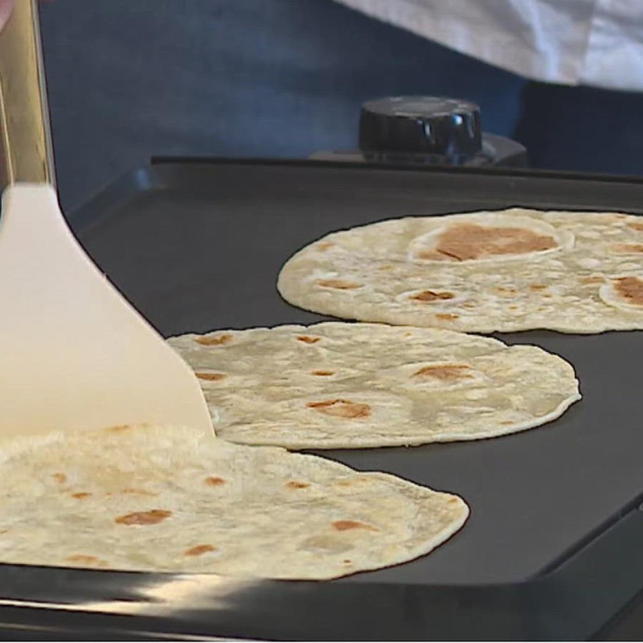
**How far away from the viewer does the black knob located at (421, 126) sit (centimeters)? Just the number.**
117

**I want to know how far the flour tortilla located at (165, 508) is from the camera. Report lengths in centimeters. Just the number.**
87

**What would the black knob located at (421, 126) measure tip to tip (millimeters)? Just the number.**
49

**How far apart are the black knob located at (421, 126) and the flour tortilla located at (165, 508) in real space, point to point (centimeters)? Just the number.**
34

